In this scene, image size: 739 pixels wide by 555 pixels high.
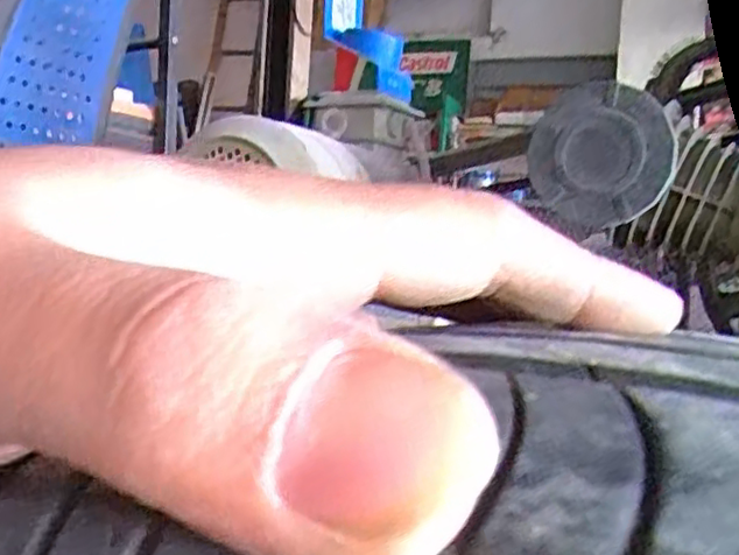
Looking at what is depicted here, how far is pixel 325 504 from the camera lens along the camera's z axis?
0.065 meters

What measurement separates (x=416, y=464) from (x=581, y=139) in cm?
65.7

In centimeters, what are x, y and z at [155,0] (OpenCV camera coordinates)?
(-36.0, -46.6, 129.0)

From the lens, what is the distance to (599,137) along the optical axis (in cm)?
67.6

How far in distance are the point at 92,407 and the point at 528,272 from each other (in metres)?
0.093

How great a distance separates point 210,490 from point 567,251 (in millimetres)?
98

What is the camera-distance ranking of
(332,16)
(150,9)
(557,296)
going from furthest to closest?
(150,9) → (332,16) → (557,296)

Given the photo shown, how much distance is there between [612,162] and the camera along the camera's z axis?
0.674m

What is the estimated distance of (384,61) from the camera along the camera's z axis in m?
1.020

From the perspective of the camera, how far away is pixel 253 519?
0.218ft

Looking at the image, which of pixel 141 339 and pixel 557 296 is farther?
pixel 557 296

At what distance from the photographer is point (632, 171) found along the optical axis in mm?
661

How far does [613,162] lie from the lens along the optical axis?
2.206 ft

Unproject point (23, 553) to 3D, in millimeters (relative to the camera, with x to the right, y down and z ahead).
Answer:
(-38, 30, 84)

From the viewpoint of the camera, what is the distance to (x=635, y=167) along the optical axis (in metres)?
0.658

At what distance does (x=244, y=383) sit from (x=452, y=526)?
0.022 m

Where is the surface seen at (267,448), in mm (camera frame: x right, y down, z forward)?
(-9, 15, 66)

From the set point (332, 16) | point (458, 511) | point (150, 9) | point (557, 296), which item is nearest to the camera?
point (458, 511)

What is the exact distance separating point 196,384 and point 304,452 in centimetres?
1.1

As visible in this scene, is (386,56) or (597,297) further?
(386,56)

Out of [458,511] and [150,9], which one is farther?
[150,9]

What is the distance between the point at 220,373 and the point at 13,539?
39 millimetres

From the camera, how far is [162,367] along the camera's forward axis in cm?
6.6
